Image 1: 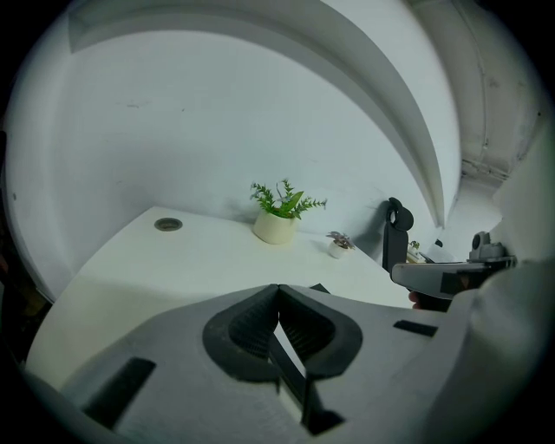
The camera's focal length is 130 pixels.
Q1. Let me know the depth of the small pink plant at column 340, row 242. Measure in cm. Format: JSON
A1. {"result_cm": 37.0}

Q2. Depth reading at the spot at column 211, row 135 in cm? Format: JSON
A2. {"result_cm": 29.6}

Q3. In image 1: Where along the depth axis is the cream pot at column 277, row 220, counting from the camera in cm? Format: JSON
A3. {"result_cm": 33.3}

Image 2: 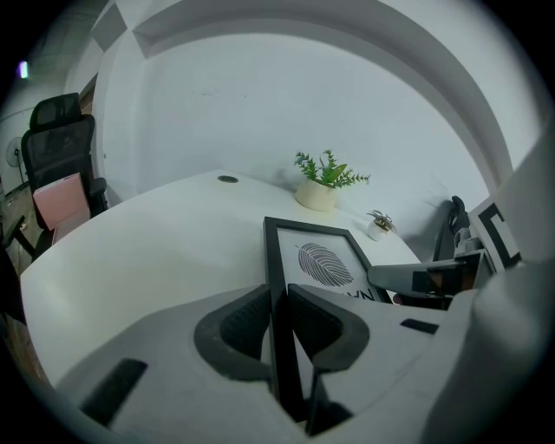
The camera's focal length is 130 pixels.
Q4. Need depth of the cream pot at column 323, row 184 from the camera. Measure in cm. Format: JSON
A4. {"result_cm": 35.5}

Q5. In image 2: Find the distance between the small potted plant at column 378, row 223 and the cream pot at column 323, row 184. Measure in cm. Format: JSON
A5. {"result_cm": 19.1}

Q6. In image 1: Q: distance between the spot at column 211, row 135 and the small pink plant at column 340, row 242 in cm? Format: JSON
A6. {"result_cm": 47.9}

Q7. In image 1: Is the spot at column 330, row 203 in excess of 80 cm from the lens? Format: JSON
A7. {"result": false}

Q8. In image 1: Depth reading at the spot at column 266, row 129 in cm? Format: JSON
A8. {"result_cm": 33.5}

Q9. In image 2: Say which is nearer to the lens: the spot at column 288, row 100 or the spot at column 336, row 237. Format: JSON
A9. {"result": "spot at column 336, row 237"}

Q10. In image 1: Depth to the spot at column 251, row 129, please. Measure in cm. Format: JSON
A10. {"result_cm": 32.4}

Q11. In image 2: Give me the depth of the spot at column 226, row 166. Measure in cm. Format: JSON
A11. {"result_cm": 47.2}

